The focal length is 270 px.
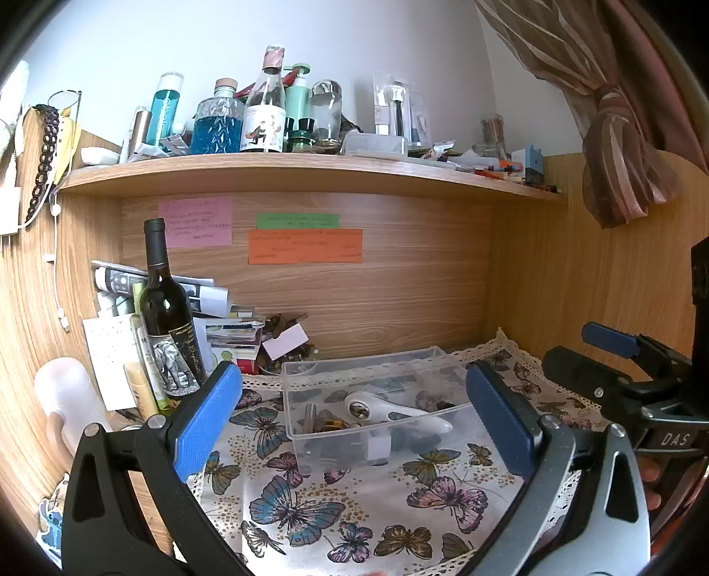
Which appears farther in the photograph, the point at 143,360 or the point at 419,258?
the point at 419,258

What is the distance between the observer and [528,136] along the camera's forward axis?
1.485 ft

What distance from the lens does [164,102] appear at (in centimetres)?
25.1

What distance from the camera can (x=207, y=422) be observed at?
2.95 inches

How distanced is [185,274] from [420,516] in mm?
500

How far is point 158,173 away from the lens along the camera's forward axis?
0.206 meters

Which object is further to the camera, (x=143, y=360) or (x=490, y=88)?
(x=490, y=88)

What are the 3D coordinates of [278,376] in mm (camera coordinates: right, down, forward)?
(-118, 140, 397)

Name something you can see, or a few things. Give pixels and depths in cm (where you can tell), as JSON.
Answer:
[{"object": "butterfly cloth", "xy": [336, 518], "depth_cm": 19.7}, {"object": "white bottle", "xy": [66, 398]}, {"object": "dark wine bottle", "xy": [166, 311], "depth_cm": 25.7}, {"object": "clear plastic bin", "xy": [309, 453]}]

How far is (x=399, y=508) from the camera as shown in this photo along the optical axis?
20.8 centimetres

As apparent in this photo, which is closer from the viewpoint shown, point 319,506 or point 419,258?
point 319,506

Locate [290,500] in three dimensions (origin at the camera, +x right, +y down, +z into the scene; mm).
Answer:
(-67, 223, 213)

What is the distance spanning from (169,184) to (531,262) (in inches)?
24.66

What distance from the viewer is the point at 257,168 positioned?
237mm

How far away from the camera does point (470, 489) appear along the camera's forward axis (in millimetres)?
221

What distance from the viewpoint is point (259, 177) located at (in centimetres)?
29.5

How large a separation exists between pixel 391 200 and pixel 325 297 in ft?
0.724

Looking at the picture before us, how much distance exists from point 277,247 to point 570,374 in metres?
0.447
